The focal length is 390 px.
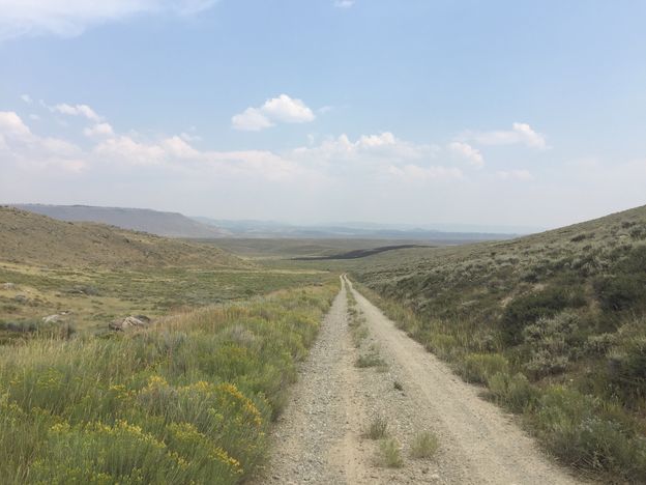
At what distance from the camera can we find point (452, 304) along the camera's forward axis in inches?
709

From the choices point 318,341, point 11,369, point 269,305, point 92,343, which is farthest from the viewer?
point 269,305

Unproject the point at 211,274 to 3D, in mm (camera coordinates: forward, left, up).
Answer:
(75280, 21523, -6156)

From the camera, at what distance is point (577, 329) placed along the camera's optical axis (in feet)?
32.2

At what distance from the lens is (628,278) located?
1075cm

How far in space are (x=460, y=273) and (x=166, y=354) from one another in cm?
1915

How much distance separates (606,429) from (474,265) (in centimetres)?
1843

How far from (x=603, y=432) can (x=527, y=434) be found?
1250 millimetres

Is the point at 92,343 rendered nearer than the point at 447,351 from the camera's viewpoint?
Yes

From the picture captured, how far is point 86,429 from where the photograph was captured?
3412 mm

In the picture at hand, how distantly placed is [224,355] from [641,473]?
21.4 feet

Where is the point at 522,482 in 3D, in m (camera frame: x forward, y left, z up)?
(4.99, -2.55, -3.08)

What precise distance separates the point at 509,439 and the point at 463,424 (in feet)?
2.66

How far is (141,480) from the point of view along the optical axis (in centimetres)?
302

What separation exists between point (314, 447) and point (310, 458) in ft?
1.23

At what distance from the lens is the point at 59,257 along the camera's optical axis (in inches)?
2532

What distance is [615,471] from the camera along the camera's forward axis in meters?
4.99

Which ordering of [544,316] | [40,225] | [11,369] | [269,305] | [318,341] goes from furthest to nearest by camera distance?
[40,225] → [269,305] → [318,341] → [544,316] → [11,369]

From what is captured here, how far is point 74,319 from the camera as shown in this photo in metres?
21.4

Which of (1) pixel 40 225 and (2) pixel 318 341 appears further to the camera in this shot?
(1) pixel 40 225

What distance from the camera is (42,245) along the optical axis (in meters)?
65.6

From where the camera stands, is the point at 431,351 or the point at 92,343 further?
the point at 431,351

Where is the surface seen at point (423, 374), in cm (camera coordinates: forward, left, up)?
(1012, -262, -344)
